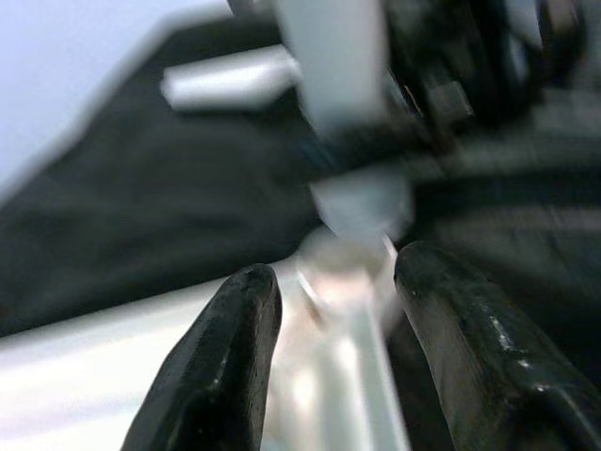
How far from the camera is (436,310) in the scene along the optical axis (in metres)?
0.074

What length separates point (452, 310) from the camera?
0.068 meters

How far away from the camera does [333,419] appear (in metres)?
0.183

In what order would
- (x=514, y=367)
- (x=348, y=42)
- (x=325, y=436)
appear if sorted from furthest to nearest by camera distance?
1. (x=325, y=436)
2. (x=348, y=42)
3. (x=514, y=367)

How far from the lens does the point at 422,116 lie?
4.99 inches

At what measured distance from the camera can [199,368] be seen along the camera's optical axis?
6.0 centimetres

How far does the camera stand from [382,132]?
12.7cm

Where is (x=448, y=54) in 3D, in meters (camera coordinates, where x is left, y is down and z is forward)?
(-0.045, -0.053, 0.116)

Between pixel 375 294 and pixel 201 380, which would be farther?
pixel 375 294

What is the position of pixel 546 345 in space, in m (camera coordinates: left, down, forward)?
(-0.038, 0.018, 0.058)

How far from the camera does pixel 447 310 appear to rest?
7.0 centimetres

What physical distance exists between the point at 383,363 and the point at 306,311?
5.0cm

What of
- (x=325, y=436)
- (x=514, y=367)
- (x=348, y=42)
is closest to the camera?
(x=514, y=367)

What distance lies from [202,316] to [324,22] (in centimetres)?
8.5

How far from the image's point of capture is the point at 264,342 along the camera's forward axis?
7.8cm

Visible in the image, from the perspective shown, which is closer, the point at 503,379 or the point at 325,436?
the point at 503,379

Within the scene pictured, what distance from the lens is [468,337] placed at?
6.3cm

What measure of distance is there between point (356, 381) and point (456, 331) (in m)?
0.136

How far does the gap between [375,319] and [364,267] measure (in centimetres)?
3.0

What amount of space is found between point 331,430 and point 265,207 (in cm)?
16.0

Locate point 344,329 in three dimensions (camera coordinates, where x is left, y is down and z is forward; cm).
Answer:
(-2.3, 5.4, 20.3)
